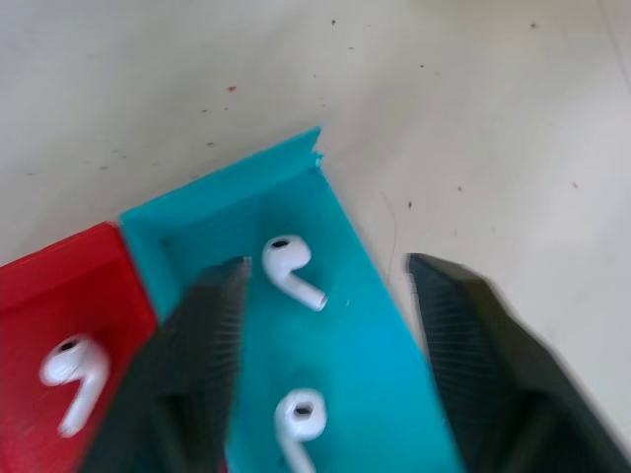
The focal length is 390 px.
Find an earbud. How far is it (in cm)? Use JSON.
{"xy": [286, 253], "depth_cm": 14.7}
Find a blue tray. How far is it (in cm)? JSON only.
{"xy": [360, 324], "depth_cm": 15.8}
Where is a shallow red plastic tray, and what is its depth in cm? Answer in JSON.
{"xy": [53, 285], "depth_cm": 15.0}
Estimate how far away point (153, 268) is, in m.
0.137
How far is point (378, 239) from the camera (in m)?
0.173
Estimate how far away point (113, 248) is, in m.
0.148
